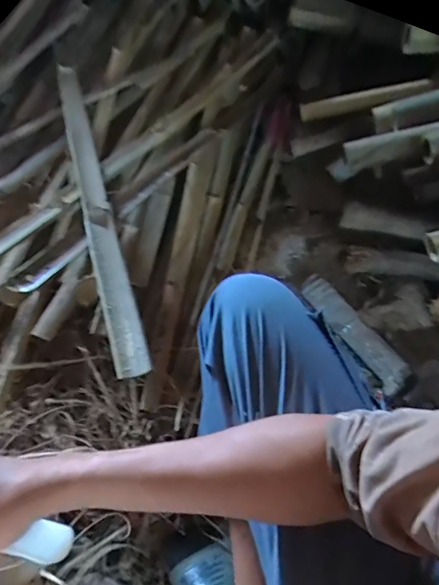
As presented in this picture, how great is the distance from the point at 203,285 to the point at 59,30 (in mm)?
828

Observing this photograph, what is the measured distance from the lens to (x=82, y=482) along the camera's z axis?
0.349m

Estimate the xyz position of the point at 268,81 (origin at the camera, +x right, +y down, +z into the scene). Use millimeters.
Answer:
(130, -556, 1163)

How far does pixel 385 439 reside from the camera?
0.326m

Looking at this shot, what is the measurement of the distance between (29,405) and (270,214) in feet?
2.170

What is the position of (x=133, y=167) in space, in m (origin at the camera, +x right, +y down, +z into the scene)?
(-0.195, -0.284, 1.002)

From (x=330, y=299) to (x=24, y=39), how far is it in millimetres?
1059

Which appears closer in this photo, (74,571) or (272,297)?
(272,297)

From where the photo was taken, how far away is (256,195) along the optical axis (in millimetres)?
1056

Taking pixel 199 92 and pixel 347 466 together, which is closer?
pixel 347 466

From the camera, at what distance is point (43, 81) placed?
43.17 inches

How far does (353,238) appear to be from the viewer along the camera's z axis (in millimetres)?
991

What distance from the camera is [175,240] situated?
2.967ft

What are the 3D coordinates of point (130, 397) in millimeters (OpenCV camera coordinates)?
(-155, 183, 768)

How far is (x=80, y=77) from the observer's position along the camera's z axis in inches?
43.39

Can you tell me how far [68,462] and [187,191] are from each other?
704 millimetres

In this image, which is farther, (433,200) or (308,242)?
(308,242)

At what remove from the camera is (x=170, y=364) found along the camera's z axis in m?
0.778

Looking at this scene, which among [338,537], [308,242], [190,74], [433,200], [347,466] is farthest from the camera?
[190,74]

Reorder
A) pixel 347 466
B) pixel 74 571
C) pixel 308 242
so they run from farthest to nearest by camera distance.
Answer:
pixel 308 242, pixel 74 571, pixel 347 466

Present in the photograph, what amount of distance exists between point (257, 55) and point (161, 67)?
0.272 meters

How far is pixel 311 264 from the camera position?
95.2 cm

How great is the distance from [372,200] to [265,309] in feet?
1.796
